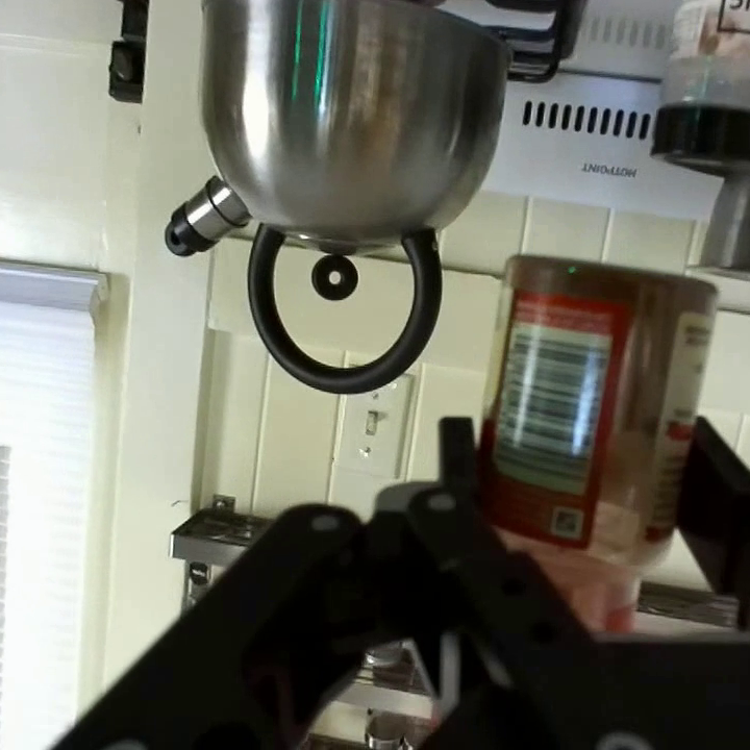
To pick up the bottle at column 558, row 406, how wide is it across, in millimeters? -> 39
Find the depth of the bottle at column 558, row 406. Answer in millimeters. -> 140
